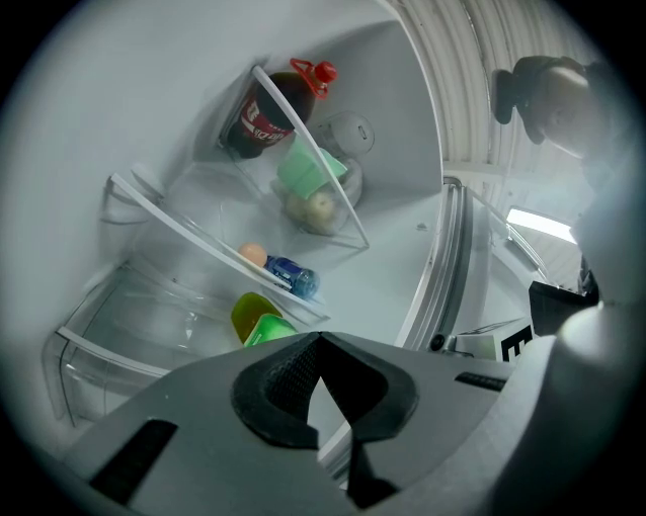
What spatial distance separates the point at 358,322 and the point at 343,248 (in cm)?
19.9

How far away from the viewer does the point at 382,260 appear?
345mm

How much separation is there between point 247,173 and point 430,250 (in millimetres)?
505

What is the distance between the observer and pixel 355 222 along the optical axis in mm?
320

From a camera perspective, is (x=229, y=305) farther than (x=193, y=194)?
Yes

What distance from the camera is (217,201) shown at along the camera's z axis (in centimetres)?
34.0

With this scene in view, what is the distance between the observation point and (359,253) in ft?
1.261

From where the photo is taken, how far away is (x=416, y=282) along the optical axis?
0.929 ft

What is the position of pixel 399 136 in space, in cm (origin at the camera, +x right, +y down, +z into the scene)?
(17.8, -28.3, 27.9)

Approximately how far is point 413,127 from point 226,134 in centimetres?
41.3

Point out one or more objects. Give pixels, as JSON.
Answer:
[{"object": "dark bottle", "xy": [273, 105]}]

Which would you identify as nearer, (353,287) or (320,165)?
(320,165)

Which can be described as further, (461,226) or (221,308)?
(221,308)

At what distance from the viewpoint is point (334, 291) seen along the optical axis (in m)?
0.367

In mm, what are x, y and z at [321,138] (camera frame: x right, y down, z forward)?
(-3, -341, 369)

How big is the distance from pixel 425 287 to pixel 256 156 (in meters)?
0.493

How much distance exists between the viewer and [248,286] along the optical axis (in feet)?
1.481

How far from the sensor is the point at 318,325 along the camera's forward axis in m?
0.344
